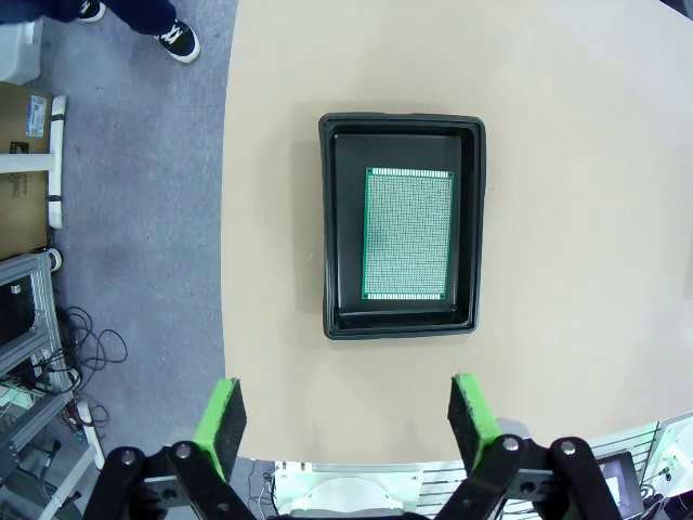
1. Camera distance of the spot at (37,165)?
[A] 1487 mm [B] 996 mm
B
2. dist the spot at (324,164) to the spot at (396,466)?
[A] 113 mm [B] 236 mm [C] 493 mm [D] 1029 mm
C
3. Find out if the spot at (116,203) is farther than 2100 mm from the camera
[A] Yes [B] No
B
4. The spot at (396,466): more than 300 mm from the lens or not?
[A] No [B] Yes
B
